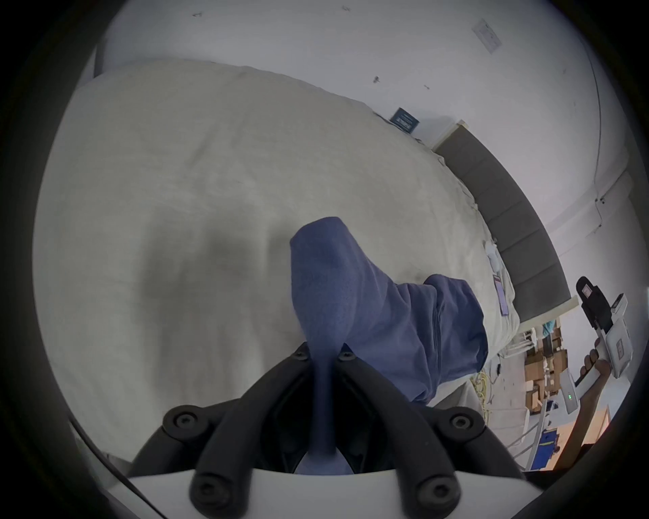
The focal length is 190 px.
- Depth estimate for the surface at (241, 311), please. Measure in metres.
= 0.155
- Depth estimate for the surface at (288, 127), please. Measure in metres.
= 0.312
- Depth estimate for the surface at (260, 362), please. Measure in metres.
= 0.144
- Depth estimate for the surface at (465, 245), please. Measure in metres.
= 0.491
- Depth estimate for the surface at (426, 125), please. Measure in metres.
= 0.918
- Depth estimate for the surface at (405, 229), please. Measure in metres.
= 0.343
